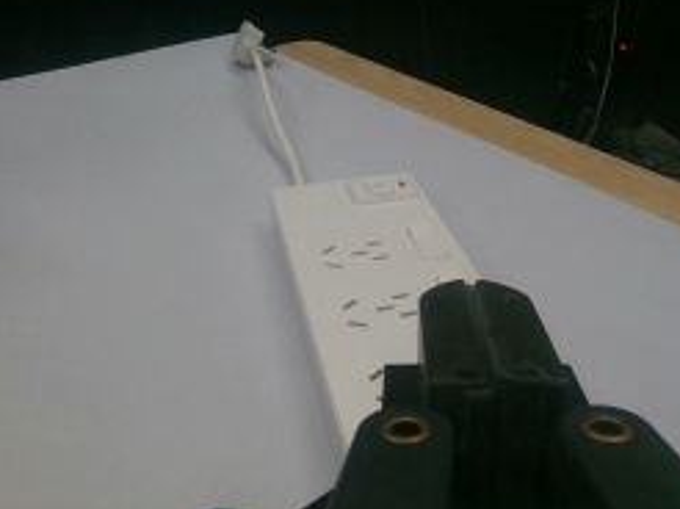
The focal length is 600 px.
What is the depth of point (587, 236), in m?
0.365
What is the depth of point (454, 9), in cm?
141.9
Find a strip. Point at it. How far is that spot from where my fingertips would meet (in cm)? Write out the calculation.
Where the fingertips would meet: pixel (453, 328), depth ≈ 11.2 cm
Strip: pixel (374, 294), depth ≈ 27.3 cm
Forward = object depth − fingertip depth = 27.3 − 11.2 = 16.1 cm
Right of the fingertips ≈ -2.3 cm
Down from the fingertips ≈ -0.6 cm
Straight-line distance = √(forward² + right² + down²) = √(16.1² + (-2.3)² + (-0.6)²) = 16.3 cm
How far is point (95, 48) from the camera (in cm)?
68.7
